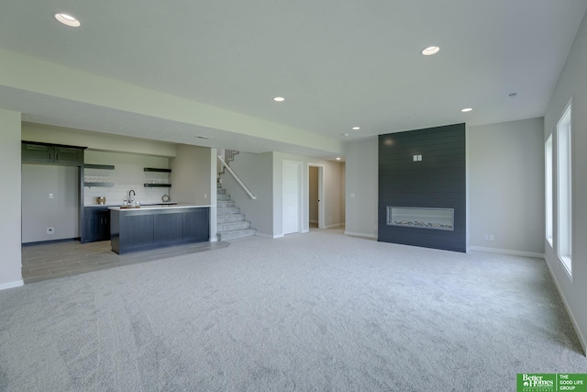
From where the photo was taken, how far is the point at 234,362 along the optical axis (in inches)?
79.0

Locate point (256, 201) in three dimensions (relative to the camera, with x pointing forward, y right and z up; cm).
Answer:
(793, -108, -16)

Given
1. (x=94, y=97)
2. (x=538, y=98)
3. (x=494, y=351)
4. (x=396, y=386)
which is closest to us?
(x=396, y=386)

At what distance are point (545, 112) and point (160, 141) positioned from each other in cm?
900

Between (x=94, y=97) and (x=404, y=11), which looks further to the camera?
(x=94, y=97)

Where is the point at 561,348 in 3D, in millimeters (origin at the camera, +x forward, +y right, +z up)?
(2193, 2165, -1229)

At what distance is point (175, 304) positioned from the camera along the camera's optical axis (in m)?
3.04

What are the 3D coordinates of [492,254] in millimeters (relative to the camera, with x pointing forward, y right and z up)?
(5422, 3979, -1171)

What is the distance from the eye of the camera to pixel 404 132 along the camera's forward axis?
6.39 m

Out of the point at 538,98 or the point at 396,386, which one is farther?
the point at 538,98

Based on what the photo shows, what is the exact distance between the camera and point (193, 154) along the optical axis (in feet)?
25.0

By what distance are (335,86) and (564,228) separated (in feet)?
11.4

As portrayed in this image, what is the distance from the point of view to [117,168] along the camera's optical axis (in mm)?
7781

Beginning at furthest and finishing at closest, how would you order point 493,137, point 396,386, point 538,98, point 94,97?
1. point 493,137
2. point 538,98
3. point 94,97
4. point 396,386

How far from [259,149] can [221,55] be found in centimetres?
420

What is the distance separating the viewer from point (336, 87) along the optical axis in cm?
370

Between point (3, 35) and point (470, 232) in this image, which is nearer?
point (3, 35)

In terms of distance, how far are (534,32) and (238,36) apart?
2664 millimetres

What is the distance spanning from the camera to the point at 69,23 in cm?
228

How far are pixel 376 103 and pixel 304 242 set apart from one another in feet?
12.1

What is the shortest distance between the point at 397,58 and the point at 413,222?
14.6ft

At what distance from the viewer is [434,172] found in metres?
5.98

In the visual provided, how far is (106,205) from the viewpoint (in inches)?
289
